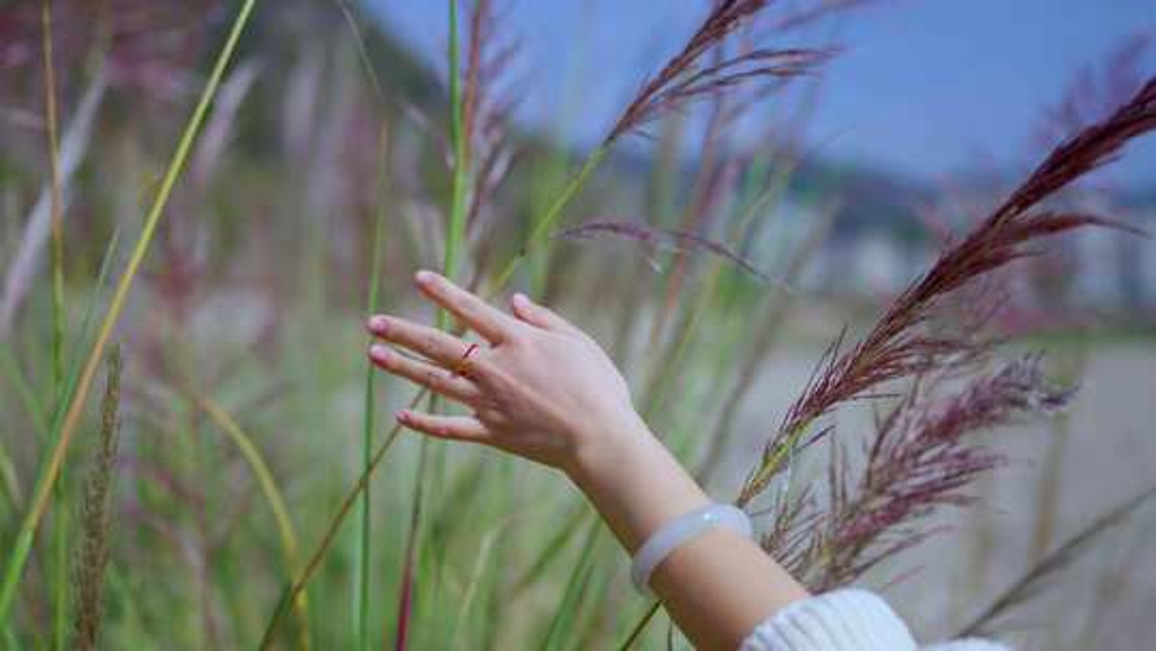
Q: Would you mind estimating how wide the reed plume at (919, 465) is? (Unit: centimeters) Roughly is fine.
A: To fit around the reed plume at (919, 465), the fingers should spread 7cm.
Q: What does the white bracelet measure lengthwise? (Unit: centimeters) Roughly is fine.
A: The overall length of the white bracelet works out to 7cm.
